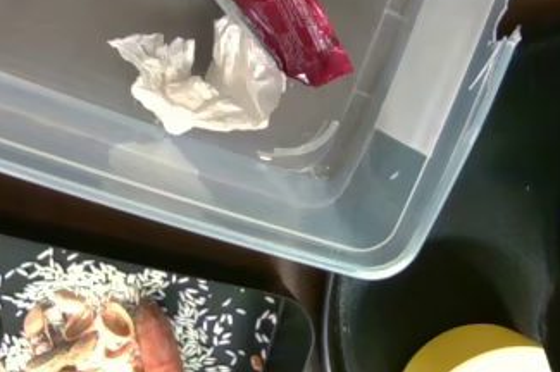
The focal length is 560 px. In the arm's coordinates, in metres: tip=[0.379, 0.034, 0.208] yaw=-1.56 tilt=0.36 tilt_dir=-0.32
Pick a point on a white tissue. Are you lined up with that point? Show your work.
White tissue: pixel (226, 102)
Spot straight below the gripper: (228, 131)
Error right in the image ≈ -0.001 m
Error up in the image ≈ 0.015 m
Image right, in the arm's axes = (cos(yaw), sin(yaw)) = (cos(-1.56), sin(-1.56)) = (0.011, -1.000)
Image up, in the arm's axes = (-sin(yaw), cos(yaw)) = (1.000, 0.011)
Move = error right × image right + error up × image up = -0.001 × (0.011, -1.000) + 0.015 × (1.000, 0.011) = (0.015, 0.001) m
Target = tip + move = (0.379, 0.034) + (0.015, 0.001) = (0.394, 0.035) m
Length of the move = √(0.015² + 0.001²) = 0.015 m
Lined up (within 0.02 m)? 0.015 < 0.02, so yes
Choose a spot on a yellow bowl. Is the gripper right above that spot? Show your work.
Yellow bowl: pixel (478, 371)
Spot straight below the gripper: (228, 131)
Error right in the image ≈ 0.136 m
Error up in the image ≈ -0.131 m
Image right, in the arm's axes = (cos(yaw), sin(yaw)) = (cos(-1.56), sin(-1.56)) = (0.011, -1.000)
Image up, in the arm's axes = (-sin(yaw), cos(yaw)) = (1.000, 0.011)
Move = error right × image right + error up × image up = 0.136 × (0.011, -1.000) + (-0.131) × (1.000, 0.011) = (-0.130, -0.137) m
Target = tip + move = (0.379, 0.034) + (-0.130, -0.137) = (0.249, -0.103) m
Length of the move = √((-0.130)² + (-0.137)²) = 0.189 m
Lined up (within 0.02 m)? 0.189 ≥ 0.02, so no
